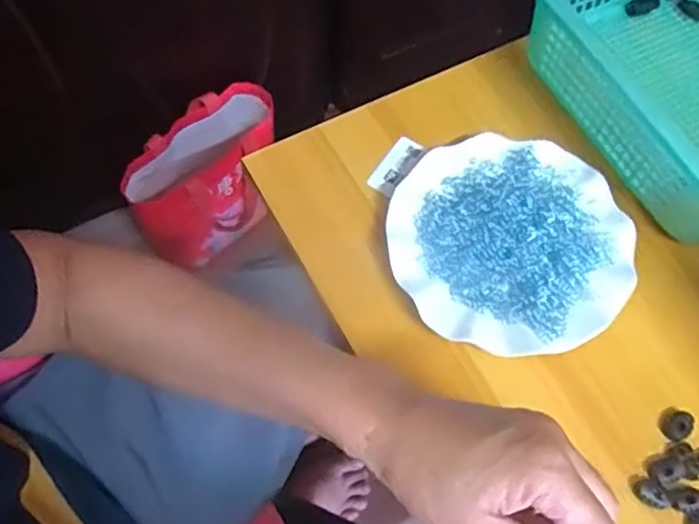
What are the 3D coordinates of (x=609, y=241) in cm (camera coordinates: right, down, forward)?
(19.7, -1.4, 50.6)

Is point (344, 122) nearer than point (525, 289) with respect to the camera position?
No

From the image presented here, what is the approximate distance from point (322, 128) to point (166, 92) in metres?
0.446

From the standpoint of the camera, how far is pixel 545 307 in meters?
0.478

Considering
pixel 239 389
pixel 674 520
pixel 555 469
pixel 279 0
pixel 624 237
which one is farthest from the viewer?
pixel 279 0

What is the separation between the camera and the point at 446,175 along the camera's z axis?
524 millimetres

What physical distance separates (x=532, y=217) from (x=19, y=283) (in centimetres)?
36.5

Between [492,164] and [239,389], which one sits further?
[492,164]

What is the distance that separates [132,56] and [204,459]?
582 mm

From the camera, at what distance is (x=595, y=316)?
478 mm

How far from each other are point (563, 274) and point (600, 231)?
1.98 inches

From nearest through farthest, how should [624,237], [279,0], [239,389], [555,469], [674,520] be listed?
[555,469]
[239,389]
[674,520]
[624,237]
[279,0]

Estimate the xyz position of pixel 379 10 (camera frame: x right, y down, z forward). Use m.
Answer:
(0.038, -0.354, 0.932)

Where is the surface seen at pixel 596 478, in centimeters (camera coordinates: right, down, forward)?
(12.4, 11.1, 32.6)

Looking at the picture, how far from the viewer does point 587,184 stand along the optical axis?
527 mm

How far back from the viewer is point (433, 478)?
0.996ft

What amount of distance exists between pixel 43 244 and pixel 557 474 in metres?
0.296

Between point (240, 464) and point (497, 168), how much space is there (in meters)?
0.318

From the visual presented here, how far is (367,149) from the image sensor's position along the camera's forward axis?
547mm

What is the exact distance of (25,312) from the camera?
1.092ft

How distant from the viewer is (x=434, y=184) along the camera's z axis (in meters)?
0.519

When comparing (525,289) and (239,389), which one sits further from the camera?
(525,289)

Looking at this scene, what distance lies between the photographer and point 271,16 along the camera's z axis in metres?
0.880
